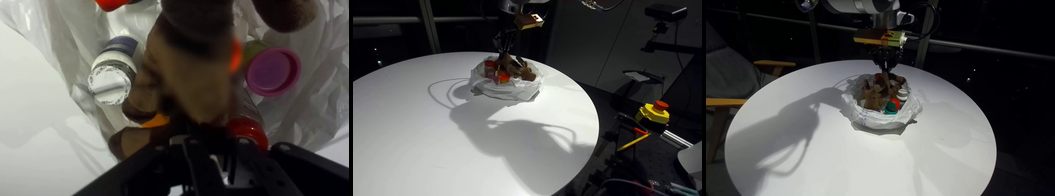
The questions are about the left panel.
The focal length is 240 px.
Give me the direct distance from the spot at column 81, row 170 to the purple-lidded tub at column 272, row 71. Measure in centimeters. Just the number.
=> 32.2
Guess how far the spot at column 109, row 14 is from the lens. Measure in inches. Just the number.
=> 10.0
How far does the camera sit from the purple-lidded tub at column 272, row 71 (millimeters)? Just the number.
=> 239
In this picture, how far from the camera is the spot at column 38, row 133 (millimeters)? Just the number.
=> 348
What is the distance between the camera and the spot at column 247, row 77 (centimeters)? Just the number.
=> 23.9
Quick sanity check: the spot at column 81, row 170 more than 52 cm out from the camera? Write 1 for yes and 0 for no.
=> 0
